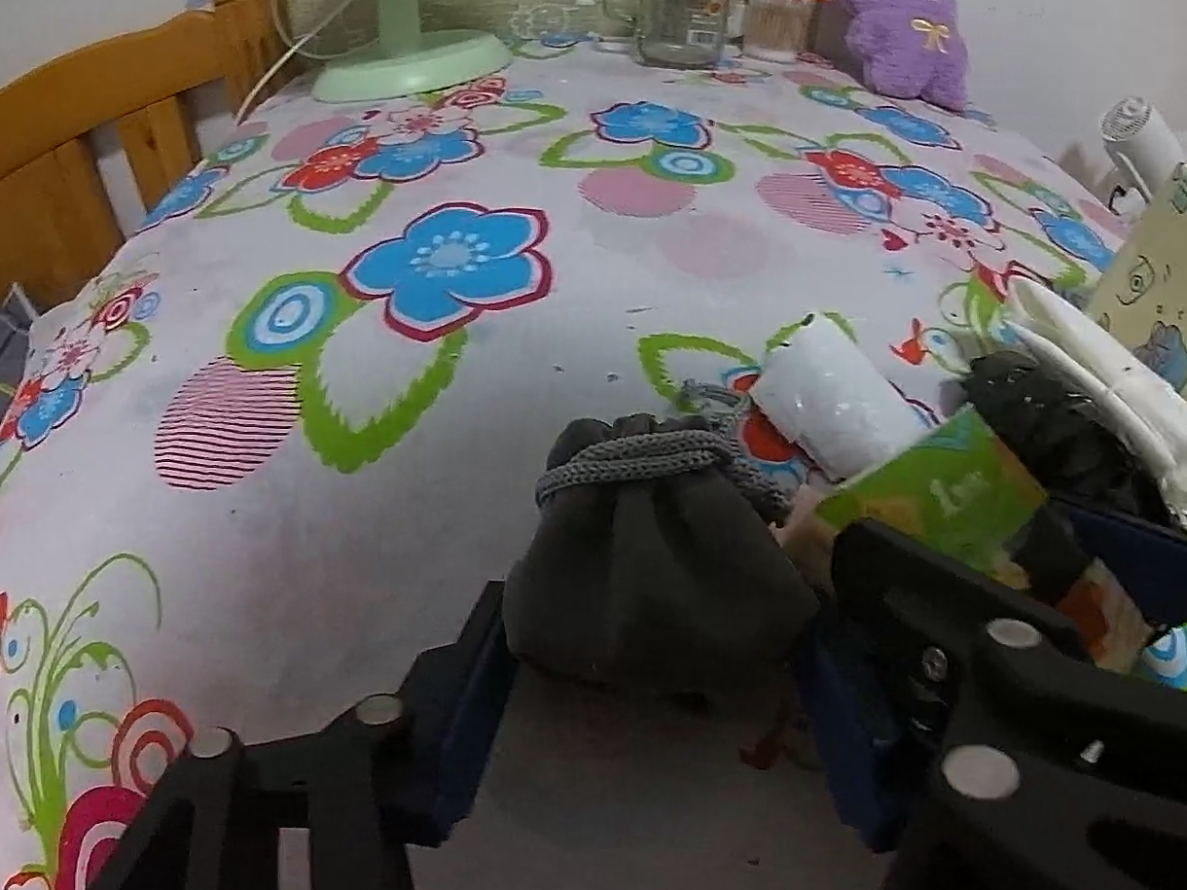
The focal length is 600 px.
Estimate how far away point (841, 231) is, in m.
0.255
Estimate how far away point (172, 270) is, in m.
0.212
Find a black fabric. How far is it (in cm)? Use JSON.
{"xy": [663, 585], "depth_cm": 9.8}
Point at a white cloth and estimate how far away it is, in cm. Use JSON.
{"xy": [1160, 426], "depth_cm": 12.4}
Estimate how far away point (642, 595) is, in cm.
9.6
